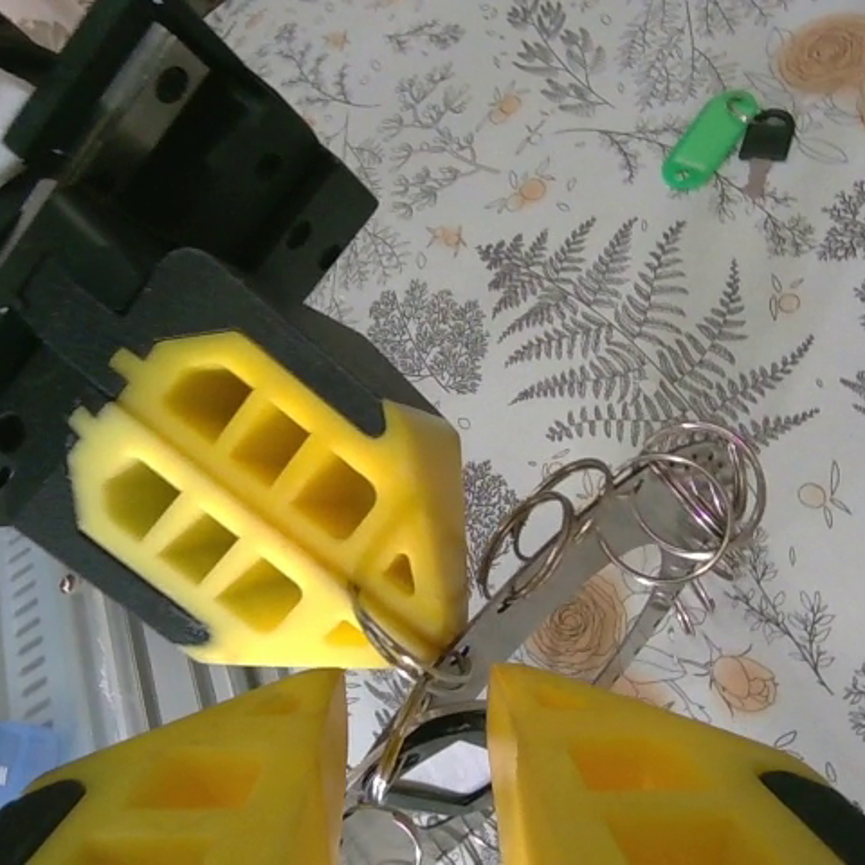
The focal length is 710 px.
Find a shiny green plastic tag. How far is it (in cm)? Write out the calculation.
Position in the image: (721, 121)
Edges: (672, 188), (746, 92)
Size in pixels = √((746 − 672)² + (188 − 92)²) = 121 px
Physical size ≈ 4.9 cm
Depth = focal length × physical size ÷ size in pixels = 710 × 4.9 ÷ 121 = 28.8 cm
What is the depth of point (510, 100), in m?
0.353
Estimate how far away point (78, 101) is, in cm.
10.5
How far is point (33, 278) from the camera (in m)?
0.103
